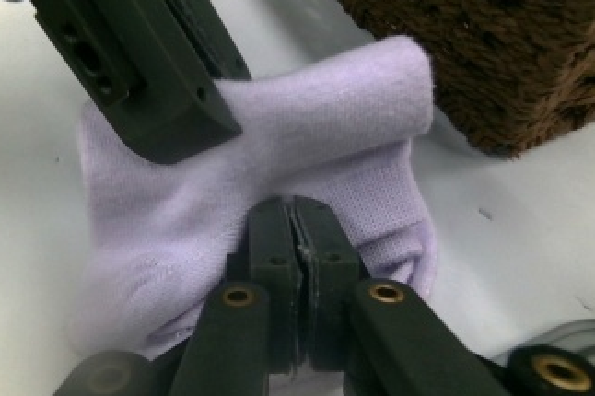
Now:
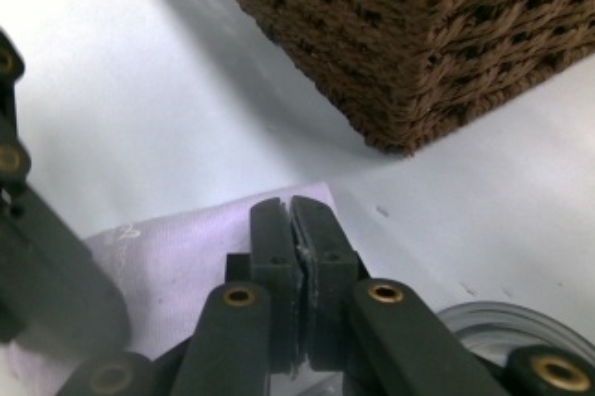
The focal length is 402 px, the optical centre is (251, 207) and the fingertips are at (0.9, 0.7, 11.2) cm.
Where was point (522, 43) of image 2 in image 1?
out of view
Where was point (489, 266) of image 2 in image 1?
out of view
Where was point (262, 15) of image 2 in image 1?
out of view
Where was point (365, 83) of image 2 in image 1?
[481, 77]
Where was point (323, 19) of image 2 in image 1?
[436, 5]
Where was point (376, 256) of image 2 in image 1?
[479, 262]
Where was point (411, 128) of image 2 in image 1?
[528, 127]
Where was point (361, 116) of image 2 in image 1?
[469, 112]
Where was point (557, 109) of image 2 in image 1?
out of view
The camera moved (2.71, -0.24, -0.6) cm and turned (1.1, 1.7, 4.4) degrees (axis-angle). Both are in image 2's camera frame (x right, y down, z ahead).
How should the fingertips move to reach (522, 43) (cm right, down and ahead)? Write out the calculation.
In image 1: out of view, so can't triangulate
Estimated depth ~ 12.6 cm
Right of the camera = (x - centre x) * depth / focal length = (522 - 251) * 12.6 / 402 = 8.5 cm
Down from the camera = (y - centre y) * depth / focal length = (43 - 207) * 12.6 / 402 = -5.1 cm
From the fingertips = (right, down, depth) - fingertips = (8.5, -5.1, 12.6) - (0.9, 0.7, 11.2) = (7.6, -5.8, 1.4) cm
Between the fingers? no
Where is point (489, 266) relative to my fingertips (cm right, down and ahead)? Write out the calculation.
In image 1: out of view, so can't triangulate
Estimated depth ~ 12.1 cm
Right of the camera = (x - centre x) * depth / focal length = (489 - 251) * 12.1 / 402 = 7.2 cm
Down from the camera = (y - centre y) * depth / focal length = (266 - 207) * 12.1 / 402 = 1.8 cm
From the fingertips = (right, down, depth) - fingertips = (7.2, 1.8, 12.1) - (0.9, 0.7, 11.2) = (6.3, 1.1, 0.9) cm
Between the fingers? no
